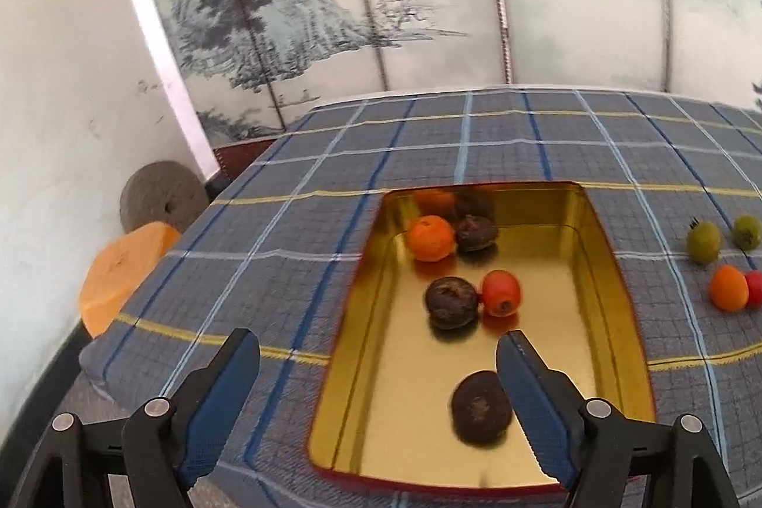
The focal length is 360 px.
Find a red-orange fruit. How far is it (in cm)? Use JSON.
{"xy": [501, 293], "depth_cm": 23.2}
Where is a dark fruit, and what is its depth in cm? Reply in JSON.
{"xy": [482, 406], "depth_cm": 17.5}
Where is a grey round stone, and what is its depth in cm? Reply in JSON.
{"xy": [161, 198], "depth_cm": 142.9}
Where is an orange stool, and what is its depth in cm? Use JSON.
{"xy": [123, 272], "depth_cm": 70.4}
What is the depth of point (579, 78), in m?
0.83
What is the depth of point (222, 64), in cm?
134.5
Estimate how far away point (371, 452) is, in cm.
19.2
